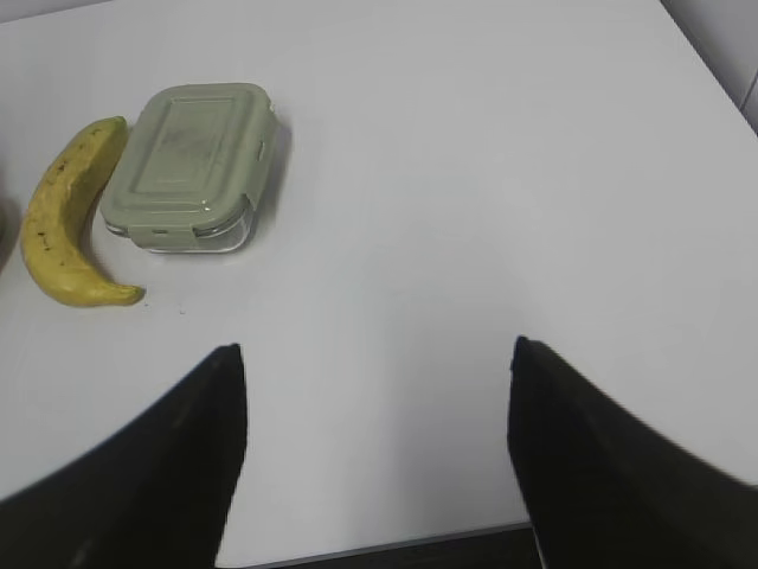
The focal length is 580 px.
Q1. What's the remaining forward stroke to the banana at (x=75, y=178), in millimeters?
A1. roughly 350 millimeters

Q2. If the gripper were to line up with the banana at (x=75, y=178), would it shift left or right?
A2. left

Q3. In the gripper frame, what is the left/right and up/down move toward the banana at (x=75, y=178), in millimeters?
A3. left: 228 millimeters; down: 56 millimeters

